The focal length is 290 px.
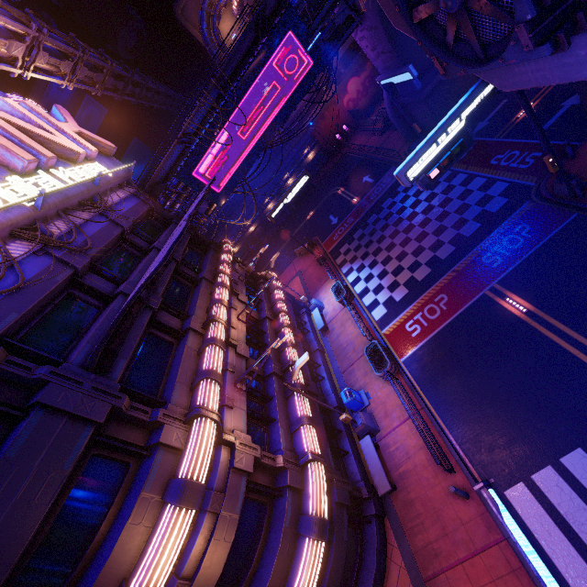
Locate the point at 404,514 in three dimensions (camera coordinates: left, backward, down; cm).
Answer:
(-447, -1178, 885)

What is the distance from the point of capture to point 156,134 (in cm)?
5191

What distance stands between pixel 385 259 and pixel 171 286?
15.1 meters

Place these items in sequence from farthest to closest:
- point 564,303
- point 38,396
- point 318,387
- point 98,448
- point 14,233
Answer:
point 318,387
point 564,303
point 14,233
point 98,448
point 38,396

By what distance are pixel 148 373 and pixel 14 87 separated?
253 feet

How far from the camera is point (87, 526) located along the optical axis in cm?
710

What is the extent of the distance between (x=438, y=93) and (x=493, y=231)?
14748 millimetres

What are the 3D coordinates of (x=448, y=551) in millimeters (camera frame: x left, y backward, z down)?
(-5367, -10133, 8914)

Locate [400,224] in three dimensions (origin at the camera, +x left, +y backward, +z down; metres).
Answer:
(-8.40, -23.08, -5.44)

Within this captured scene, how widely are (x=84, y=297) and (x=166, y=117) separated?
65.0 metres

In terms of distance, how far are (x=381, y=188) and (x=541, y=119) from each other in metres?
12.8

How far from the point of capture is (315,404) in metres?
15.3

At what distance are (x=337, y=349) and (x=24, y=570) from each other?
1669cm

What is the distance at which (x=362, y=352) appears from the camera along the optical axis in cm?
1841

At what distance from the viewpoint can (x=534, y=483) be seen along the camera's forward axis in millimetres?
9570

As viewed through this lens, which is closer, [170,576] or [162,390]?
[170,576]

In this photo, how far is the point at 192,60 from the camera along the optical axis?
189ft

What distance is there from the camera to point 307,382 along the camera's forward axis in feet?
52.4

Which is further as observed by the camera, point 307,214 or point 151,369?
point 307,214

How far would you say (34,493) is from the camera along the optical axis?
6.17 meters

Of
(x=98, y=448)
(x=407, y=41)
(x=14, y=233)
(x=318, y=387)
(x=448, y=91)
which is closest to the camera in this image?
(x=98, y=448)

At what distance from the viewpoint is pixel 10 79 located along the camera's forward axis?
56.6 meters

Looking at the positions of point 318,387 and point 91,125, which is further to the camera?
point 91,125
